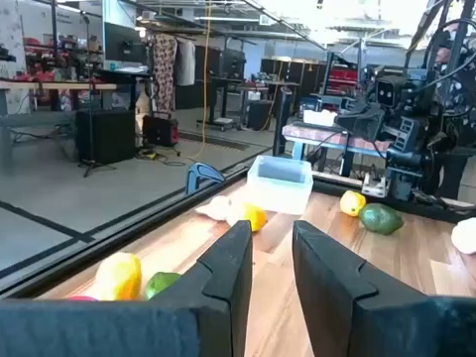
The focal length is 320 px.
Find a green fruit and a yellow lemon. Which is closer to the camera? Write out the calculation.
Green fruit: pixel (381, 219), depth: about 56.5 cm
Yellow lemon: pixel (353, 199), depth: about 63.1 cm
Compare the depths: 56.5 < 63.1
Closer to the camera: green fruit
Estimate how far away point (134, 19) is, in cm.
455.2
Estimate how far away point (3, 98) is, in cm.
287.6
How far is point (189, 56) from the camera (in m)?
4.566
